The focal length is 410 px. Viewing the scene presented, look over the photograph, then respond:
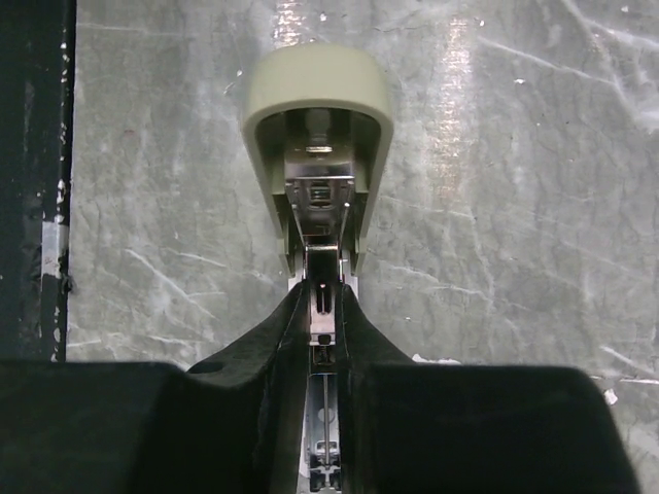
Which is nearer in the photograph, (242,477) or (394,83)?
(242,477)

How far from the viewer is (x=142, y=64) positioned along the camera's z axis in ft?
0.615

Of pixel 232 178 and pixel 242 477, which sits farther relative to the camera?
pixel 232 178

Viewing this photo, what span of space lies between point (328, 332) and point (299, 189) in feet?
0.214

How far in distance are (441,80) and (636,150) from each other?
0.087 meters

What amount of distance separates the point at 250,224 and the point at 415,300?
0.082 meters

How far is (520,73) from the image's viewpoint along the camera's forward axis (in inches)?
6.77

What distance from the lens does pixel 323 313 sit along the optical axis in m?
0.145

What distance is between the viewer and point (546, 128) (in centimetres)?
17.2

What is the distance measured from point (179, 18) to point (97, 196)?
0.092 m

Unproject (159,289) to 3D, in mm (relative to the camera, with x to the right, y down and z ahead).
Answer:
(-84, 21, 192)

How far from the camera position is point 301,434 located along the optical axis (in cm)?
11.6

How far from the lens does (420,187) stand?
0.585 ft

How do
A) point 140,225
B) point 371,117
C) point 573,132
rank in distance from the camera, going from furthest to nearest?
1. point 140,225
2. point 573,132
3. point 371,117

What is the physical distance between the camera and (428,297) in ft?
0.592

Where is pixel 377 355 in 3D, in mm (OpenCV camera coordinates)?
(8, 23, 83)

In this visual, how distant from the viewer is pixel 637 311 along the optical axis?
0.566ft
